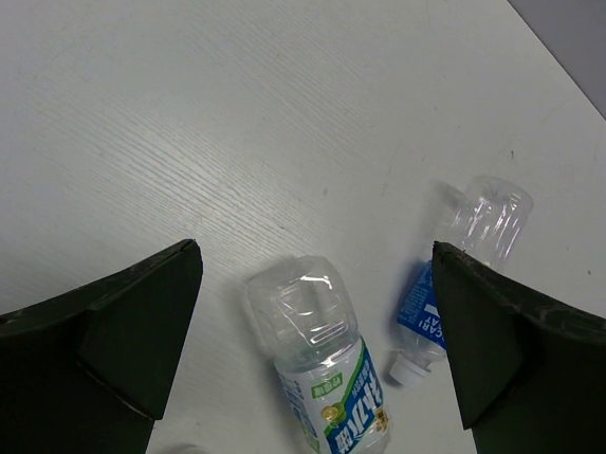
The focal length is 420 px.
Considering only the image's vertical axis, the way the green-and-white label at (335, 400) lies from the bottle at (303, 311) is down.
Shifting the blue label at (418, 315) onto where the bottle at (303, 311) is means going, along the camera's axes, 0.097m left, 0.024m up and 0.076m back.
